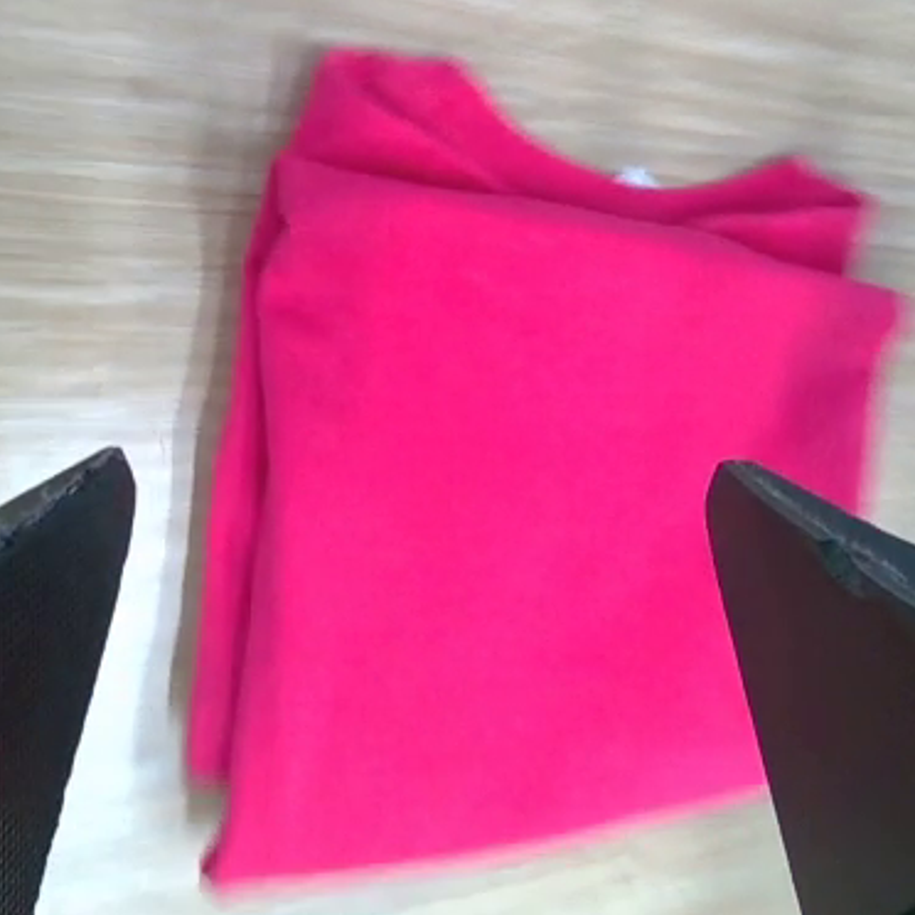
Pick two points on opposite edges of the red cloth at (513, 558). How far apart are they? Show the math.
Physical size ≈ 21.9 cm
Endpoints: (450, 855), (596, 174)
Size in pixels = √((596 − 450)² + (855 − 174)²) = 696 px
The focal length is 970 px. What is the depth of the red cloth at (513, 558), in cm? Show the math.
Distance = focal length × physical size ÷ size in pixels = 970 × 21.9 ÷ 696 = 30.5 cm
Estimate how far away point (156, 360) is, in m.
0.271
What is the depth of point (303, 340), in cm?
26.3
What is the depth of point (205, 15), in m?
0.265
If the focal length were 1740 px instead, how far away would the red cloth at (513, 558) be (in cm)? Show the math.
Distance = focal length × physical size ÷ size in pixels = 1740 × 21.9 ÷ 696 = 54.8 cm
